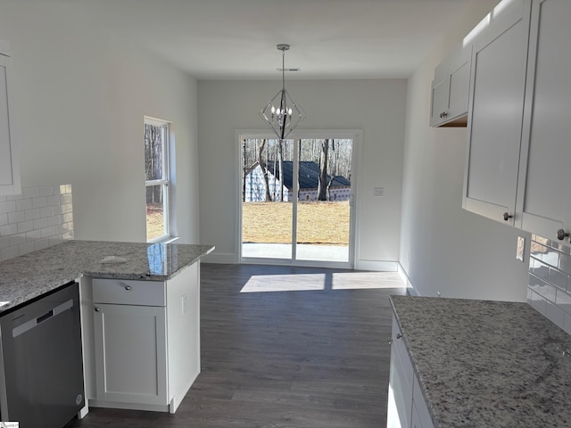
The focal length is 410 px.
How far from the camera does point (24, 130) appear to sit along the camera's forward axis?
8.93 feet

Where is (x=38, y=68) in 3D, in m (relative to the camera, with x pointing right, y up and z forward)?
(-1.70, 1.00, 2.84)

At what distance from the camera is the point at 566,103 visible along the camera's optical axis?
3.70 feet

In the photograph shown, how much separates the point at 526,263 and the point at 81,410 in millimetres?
2592

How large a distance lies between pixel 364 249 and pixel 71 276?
453cm

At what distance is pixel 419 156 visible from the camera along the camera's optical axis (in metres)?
4.73

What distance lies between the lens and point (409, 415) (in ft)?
4.98

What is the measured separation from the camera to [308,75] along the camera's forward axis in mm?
5605

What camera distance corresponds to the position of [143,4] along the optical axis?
3.07m

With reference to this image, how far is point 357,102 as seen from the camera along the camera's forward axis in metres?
5.88

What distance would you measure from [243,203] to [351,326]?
9.91 ft

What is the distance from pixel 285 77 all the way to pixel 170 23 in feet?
8.13

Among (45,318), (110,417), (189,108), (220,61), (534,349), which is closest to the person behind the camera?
(534,349)

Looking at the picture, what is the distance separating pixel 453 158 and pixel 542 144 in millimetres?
2194

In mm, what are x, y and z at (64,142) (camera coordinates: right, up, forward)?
(-1676, 545, 3133)

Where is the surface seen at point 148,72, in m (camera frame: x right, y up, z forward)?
(-1.48, 1.53, 4.45)

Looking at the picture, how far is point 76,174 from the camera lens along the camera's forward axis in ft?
10.7

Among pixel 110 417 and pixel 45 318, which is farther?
pixel 110 417

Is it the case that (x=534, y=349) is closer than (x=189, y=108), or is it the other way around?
(x=534, y=349)

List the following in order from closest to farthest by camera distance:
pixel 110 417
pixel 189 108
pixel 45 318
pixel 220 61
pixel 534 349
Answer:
pixel 534 349
pixel 45 318
pixel 110 417
pixel 220 61
pixel 189 108

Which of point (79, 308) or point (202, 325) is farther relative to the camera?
point (202, 325)

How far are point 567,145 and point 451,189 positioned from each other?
7.72 feet

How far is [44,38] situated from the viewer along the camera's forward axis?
9.45 ft
